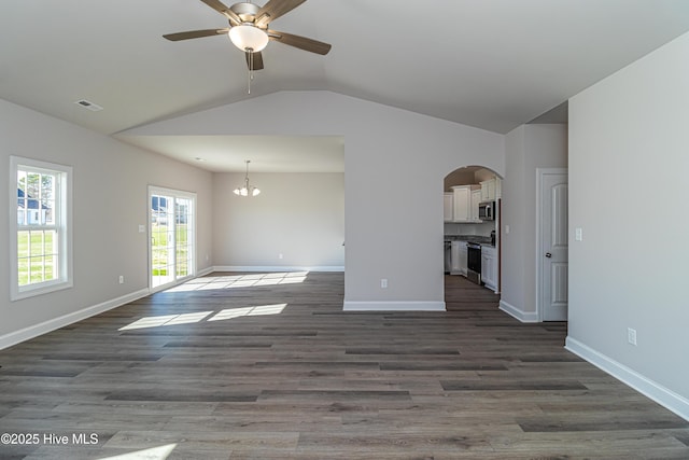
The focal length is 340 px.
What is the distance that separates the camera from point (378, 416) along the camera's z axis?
2398 millimetres

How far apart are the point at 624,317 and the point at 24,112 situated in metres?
6.43

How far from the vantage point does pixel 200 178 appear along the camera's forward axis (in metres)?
8.45

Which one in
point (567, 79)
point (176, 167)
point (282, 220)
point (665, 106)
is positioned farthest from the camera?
point (282, 220)

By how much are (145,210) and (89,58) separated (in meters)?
3.31

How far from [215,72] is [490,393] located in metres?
4.36

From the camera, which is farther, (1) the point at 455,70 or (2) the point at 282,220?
(2) the point at 282,220

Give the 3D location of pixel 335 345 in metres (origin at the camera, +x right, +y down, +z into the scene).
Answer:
(-0.10, 1.26, 3.78)

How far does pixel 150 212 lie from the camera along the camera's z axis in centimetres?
629

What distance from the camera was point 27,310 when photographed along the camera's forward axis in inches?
155

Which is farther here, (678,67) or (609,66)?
(609,66)

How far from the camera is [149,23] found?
3.00 meters

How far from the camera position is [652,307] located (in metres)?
2.67

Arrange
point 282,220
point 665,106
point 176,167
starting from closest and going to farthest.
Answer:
point 665,106 → point 176,167 → point 282,220

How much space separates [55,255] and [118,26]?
3.10 metres

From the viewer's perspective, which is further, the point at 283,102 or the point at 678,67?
the point at 283,102

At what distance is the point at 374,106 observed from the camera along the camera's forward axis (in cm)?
514

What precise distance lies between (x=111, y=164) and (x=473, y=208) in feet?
24.5

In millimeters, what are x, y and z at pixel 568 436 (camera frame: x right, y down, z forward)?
(1422, 1309, 2182)

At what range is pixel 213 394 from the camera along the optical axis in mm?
2697

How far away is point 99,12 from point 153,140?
289 cm

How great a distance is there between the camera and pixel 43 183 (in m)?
4.28

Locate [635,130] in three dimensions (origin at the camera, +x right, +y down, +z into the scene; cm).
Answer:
(239, -81, 283)
